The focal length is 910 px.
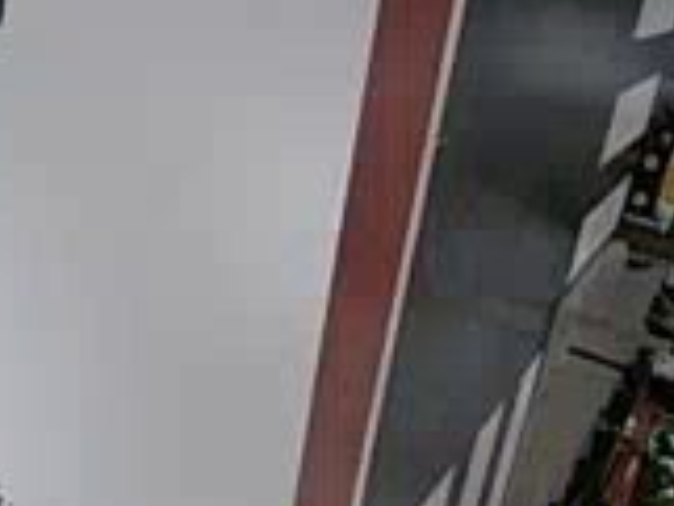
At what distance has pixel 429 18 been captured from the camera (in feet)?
9.215

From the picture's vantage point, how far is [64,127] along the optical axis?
1.047ft

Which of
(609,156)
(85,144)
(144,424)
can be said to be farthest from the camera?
(609,156)

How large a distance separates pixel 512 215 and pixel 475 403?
1.123 metres

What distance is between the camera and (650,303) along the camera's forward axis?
32.808 feet

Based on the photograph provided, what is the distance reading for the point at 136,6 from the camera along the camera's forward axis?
13.14 inches

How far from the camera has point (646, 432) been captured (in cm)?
1057.0

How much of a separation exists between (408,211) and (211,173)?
2735 millimetres

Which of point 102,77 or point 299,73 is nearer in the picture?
point 102,77

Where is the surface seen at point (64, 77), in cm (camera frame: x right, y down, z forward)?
(-9.2, -6.0, 31.2)

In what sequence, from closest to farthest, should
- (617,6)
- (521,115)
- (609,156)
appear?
(521,115) < (617,6) < (609,156)

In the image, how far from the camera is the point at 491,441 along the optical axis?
18.601 feet

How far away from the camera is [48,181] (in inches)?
12.62

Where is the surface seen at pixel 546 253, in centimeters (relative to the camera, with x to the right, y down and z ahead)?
(128.2, 0.1, 550.9)

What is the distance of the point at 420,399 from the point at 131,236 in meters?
3.672

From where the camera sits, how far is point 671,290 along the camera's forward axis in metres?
9.958

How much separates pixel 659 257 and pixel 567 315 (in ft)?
7.236

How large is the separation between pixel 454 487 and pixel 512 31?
2706 mm

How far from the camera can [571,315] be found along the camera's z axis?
689.7cm

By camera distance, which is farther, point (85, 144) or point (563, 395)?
point (563, 395)

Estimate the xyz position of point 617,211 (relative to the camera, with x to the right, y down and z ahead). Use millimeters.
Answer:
(2466, -367, 7892)

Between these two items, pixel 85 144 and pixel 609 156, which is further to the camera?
pixel 609 156

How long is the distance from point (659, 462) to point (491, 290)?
703.2 centimetres
